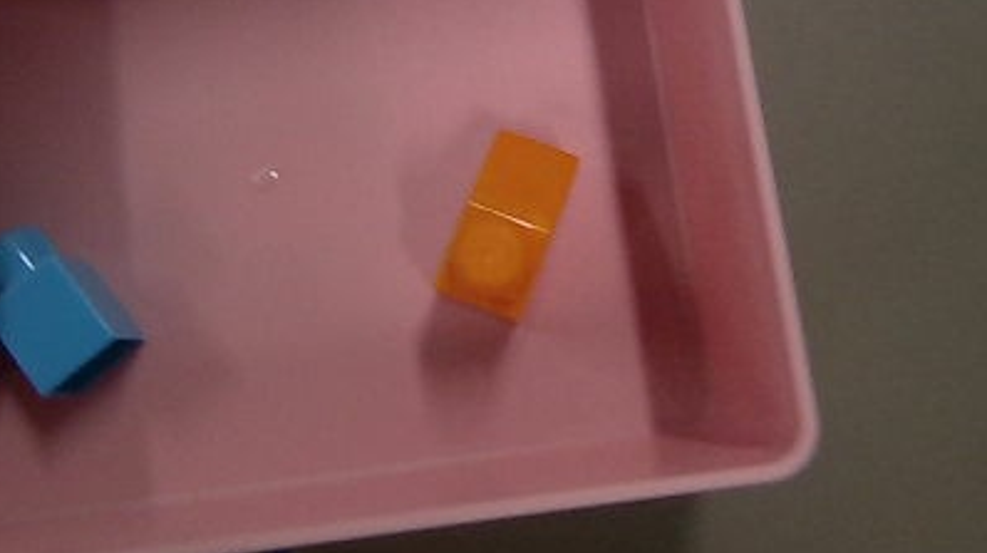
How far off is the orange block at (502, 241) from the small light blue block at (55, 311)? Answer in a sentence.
I get 6 inches.
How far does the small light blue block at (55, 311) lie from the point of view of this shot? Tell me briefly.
Estimated at 15 inches.
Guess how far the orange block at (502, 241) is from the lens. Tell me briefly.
Estimated at 14 inches.
